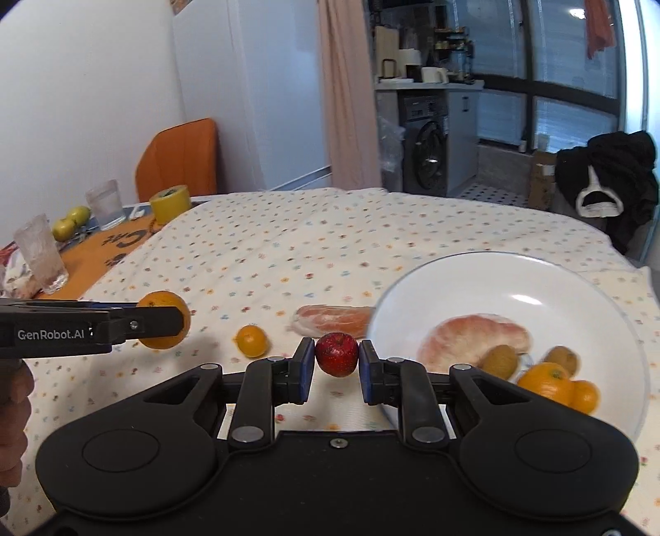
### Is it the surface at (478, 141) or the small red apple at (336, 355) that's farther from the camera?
Farther: the surface at (478, 141)

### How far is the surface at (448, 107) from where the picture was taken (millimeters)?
I'd say 1760 mm.

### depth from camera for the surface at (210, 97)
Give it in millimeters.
I'd estimate 950 mm.

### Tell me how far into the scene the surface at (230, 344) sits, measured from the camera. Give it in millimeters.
About 245 mm from the camera.

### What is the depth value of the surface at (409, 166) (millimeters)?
Roughly 1604 mm from the viewpoint.

